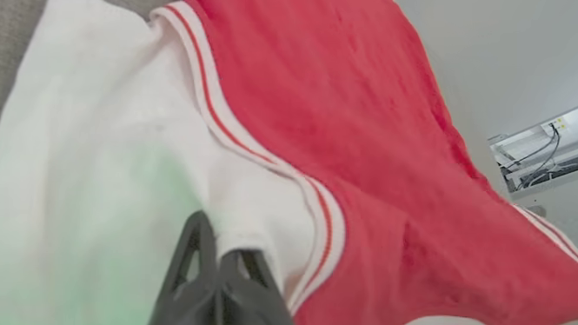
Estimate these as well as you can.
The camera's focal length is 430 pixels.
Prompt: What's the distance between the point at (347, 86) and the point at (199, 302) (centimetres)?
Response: Around 21.7 cm.

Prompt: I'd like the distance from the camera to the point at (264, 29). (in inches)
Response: The depth is 8.9 in.

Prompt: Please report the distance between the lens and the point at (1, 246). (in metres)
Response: Its depth is about 0.110 m.

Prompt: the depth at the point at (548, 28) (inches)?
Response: It's roughly 41.1 in from the lens.

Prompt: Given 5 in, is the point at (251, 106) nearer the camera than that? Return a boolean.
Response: false

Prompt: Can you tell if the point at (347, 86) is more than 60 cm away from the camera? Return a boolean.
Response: false

